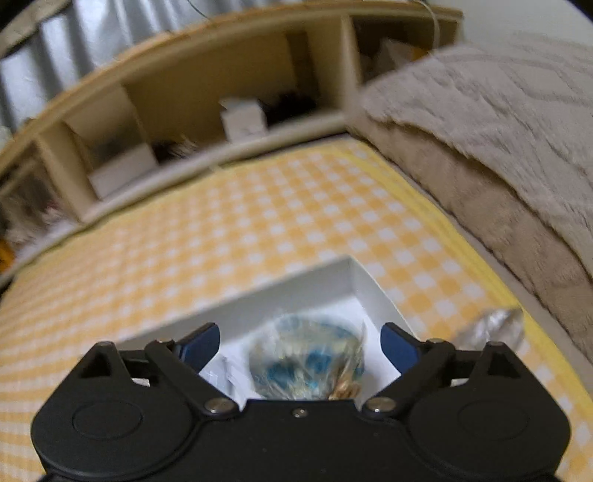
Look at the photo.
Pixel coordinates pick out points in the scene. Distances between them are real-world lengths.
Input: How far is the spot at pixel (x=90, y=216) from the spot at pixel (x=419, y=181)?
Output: about 0.681 meters
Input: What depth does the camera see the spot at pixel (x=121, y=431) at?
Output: about 0.039 meters
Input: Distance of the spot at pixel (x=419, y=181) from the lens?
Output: about 0.373 meters
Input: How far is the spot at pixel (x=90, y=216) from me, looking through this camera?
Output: about 0.497 meters
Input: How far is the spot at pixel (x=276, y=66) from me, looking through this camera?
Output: about 0.634 meters
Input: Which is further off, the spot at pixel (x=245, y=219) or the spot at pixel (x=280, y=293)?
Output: the spot at pixel (x=245, y=219)
